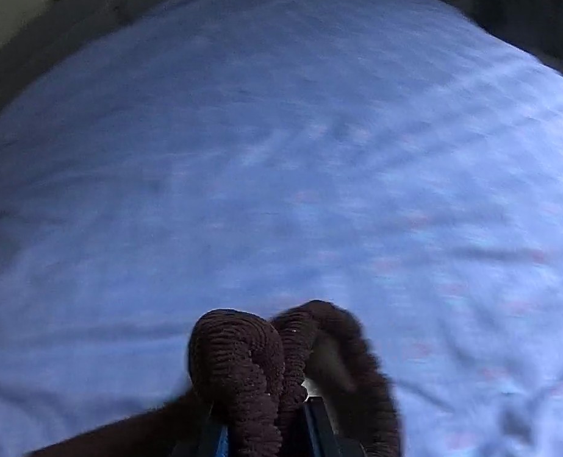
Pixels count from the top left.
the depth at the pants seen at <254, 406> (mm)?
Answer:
97 millimeters.
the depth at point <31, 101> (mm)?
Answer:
1061 millimeters.
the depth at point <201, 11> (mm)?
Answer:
1051 millimeters.
